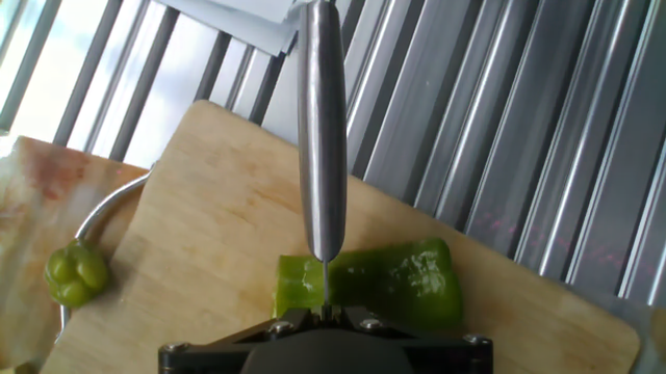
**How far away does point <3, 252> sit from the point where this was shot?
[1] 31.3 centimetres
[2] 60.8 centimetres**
[1] 31.3 centimetres

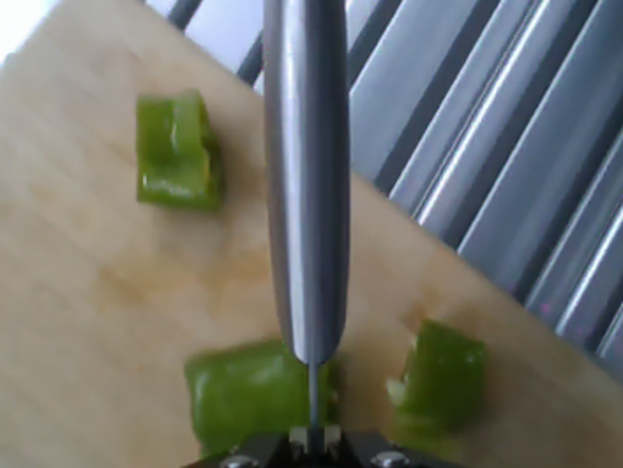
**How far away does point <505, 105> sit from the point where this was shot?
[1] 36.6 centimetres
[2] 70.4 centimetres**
[1] 36.6 centimetres

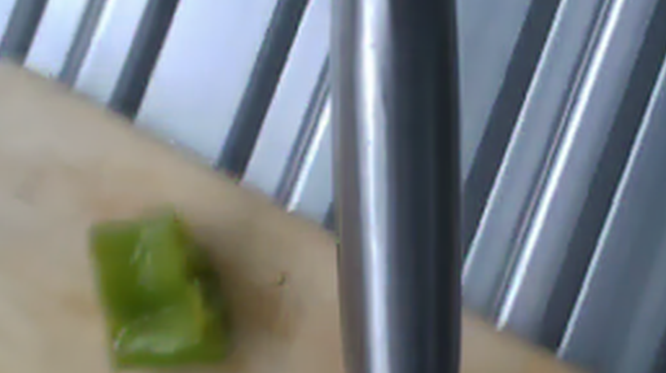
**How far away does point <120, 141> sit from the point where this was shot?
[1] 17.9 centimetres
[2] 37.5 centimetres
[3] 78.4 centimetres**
[2] 37.5 centimetres

